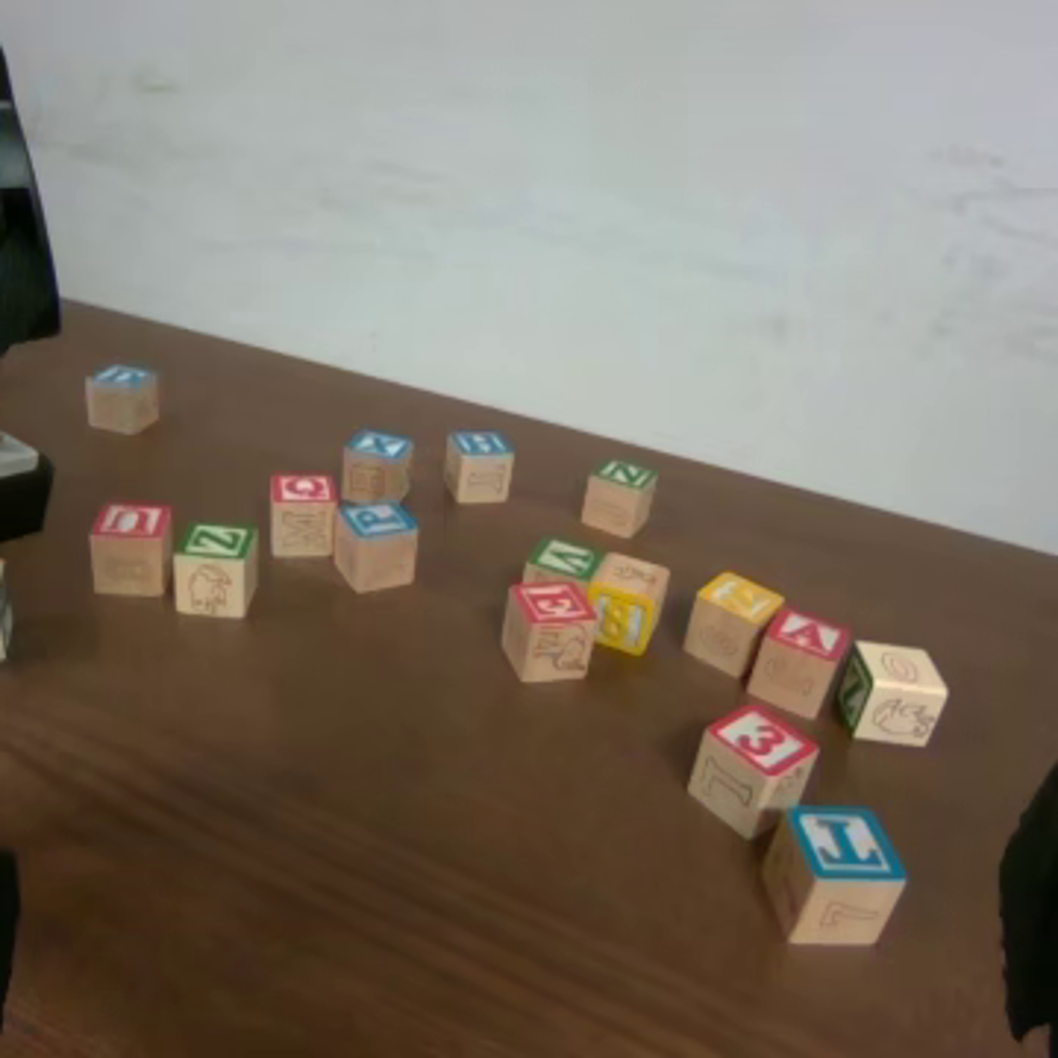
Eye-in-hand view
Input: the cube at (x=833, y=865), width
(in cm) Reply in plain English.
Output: Around 4.4 cm across.
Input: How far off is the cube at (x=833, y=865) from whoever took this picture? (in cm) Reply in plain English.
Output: 29.0 cm, roughly.
